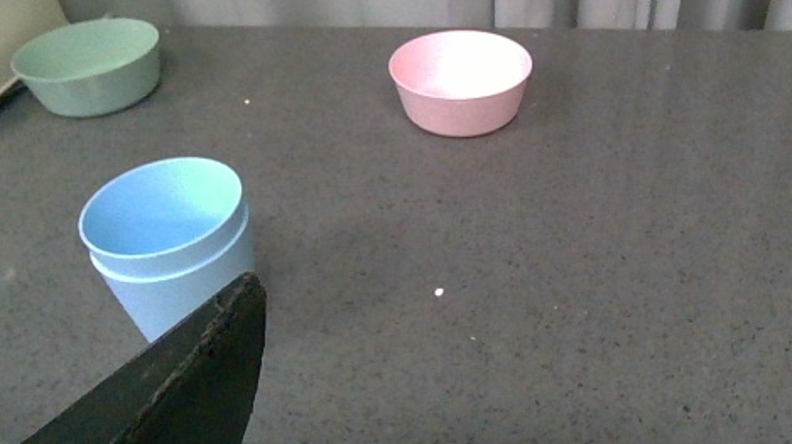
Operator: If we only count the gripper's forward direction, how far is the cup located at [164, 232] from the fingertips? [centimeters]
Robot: Approx. 22.3 cm
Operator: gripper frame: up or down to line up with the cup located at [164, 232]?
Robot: Down
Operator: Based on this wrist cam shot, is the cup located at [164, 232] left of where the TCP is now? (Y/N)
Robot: Y
